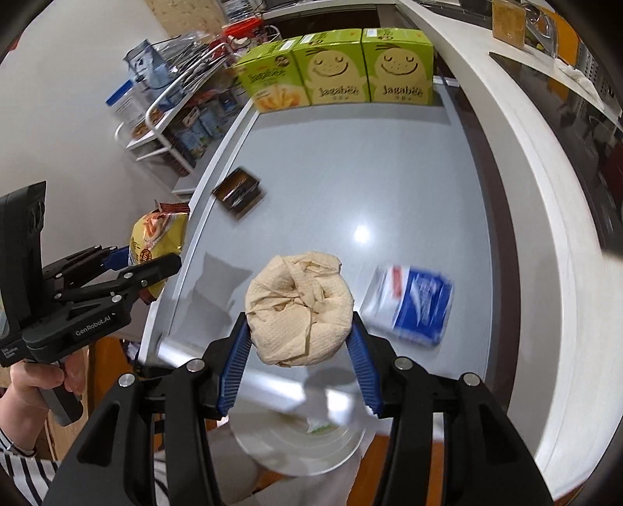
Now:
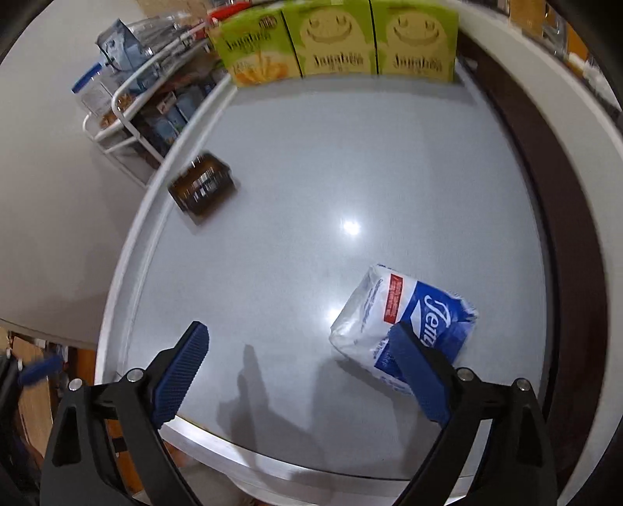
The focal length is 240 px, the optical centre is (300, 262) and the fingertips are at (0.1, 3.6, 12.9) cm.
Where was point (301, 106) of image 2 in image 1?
[310, 133]
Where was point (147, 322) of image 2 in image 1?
[189, 306]
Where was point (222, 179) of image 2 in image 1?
[253, 189]
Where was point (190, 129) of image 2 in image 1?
[224, 146]
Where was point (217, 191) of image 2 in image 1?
[249, 198]
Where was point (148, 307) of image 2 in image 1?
[191, 293]
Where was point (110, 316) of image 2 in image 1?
[157, 303]
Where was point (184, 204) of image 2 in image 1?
[223, 208]
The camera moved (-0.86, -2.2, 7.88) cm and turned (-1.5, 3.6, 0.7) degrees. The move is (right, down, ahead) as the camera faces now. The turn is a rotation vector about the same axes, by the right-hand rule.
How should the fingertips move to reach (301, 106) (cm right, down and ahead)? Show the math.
In image 1: (310, 133)
Lens distortion: too large to triangulate
Depth by eye ≈ 22.8 cm
Right of the camera ≈ 0.2 cm
Down from the camera ≈ -17.4 cm
Offset = (right, down, depth) - fingertips = (0.2, -17.4, 22.8) - (0.1, 3.6, 12.9) = (0.1, -21.0, 9.9) cm
Between the fingers? no
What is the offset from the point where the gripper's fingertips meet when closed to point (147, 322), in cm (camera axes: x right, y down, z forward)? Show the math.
In image 1: (189, 306)
Lens distortion: too large to triangulate
Depth by eye ≈ 17.5 cm
Right of the camera ≈ -13.4 cm
Down from the camera ≈ 5.3 cm
Offset = (right, down, depth) - fingertips = (-13.4, 5.3, 17.5) - (0.1, 3.6, 12.9) = (-13.5, 1.7, 4.6) cm
Between the fingers? no
